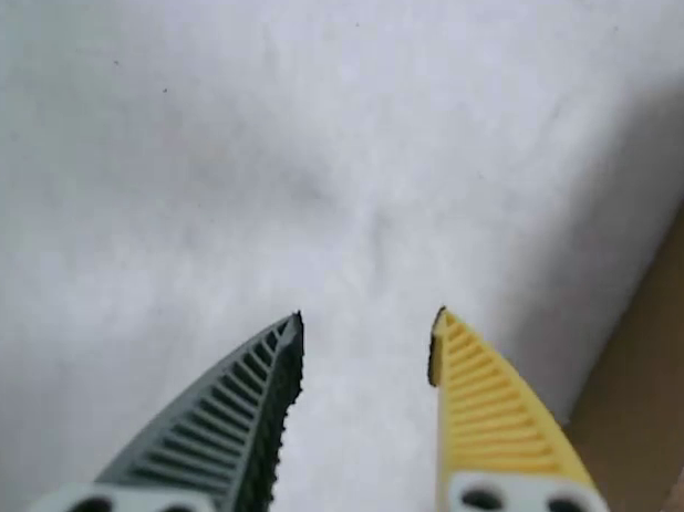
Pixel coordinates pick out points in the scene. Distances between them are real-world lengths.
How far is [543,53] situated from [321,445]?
14.8 centimetres

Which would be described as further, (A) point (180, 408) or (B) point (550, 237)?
(B) point (550, 237)

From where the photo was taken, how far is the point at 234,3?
15.4cm

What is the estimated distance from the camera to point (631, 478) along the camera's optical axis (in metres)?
0.134

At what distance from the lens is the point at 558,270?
167 millimetres

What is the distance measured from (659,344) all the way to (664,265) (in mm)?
28

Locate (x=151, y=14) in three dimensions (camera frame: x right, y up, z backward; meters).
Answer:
(-0.059, 0.074, -0.155)

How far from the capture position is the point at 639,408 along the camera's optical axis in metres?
0.142

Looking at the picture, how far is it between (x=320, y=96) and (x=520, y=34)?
0.065 meters

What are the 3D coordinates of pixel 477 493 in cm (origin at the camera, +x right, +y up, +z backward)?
(2.0, -3.6, -7.6)

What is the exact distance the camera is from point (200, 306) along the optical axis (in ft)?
0.549

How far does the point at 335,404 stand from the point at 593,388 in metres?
0.086

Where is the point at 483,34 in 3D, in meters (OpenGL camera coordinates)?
(0.044, 0.069, -0.156)

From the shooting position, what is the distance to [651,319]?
0.152 metres

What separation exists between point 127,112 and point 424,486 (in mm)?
160

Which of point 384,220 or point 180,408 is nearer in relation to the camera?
point 180,408

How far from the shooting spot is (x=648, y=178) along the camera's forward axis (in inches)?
6.40

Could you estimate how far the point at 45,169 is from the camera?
0.529ft

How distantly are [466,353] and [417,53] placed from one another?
0.316 feet

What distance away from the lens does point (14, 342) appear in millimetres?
168
